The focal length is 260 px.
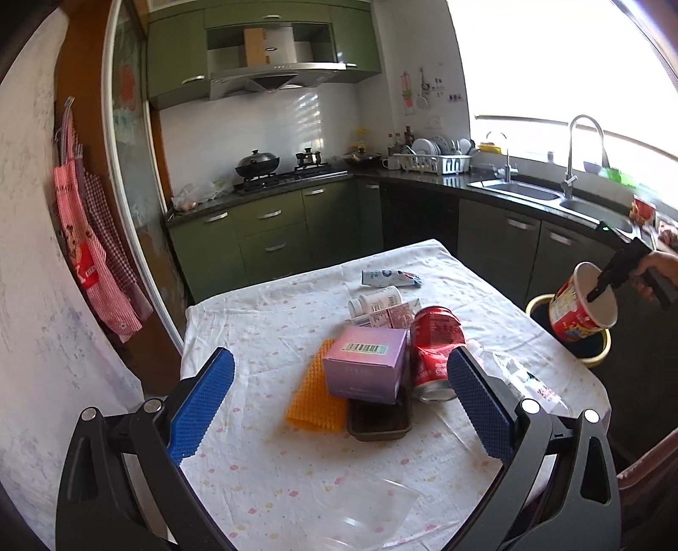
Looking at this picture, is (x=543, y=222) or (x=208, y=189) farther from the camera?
(x=208, y=189)

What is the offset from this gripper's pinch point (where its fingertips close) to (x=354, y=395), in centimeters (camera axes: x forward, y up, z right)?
(13.7, -9.3, 2.0)

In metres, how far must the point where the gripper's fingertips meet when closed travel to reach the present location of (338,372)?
0.147

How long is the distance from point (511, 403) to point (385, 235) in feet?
5.296

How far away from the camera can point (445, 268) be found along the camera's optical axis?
56.0cm

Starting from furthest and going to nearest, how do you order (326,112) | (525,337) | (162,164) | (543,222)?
(326,112) → (162,164) → (543,222) → (525,337)

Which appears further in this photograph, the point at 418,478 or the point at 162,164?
the point at 162,164

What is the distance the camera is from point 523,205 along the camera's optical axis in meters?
0.733

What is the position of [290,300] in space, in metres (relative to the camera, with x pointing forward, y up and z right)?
(0.521, -0.043, -0.092)

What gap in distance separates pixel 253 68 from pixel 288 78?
31.9 centimetres

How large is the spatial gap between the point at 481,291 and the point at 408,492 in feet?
1.308

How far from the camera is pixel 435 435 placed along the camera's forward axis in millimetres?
240

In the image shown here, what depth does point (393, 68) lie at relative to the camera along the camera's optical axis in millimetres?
1552

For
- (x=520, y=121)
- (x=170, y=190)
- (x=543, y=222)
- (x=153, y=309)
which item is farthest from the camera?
(x=170, y=190)

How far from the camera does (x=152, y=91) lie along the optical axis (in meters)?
0.996

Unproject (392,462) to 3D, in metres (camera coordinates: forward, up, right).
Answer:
(0.221, -0.193, 0.059)

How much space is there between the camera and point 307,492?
7.86 inches

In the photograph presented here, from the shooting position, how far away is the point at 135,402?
0.810 meters

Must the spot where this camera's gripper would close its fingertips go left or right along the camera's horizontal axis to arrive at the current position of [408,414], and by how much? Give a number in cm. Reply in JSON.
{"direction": "right", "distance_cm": 7.7}

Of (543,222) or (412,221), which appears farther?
(412,221)

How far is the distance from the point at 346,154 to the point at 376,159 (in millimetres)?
392

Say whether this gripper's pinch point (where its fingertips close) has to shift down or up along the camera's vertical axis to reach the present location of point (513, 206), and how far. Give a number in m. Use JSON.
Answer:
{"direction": "up", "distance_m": 0.303}

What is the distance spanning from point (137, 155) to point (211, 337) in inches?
48.00

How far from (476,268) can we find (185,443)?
120.1 centimetres

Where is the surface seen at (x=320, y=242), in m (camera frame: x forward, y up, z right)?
(1.776, 0.252, -0.108)

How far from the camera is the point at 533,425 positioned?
0.167 ft

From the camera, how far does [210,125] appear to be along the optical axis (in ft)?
5.125
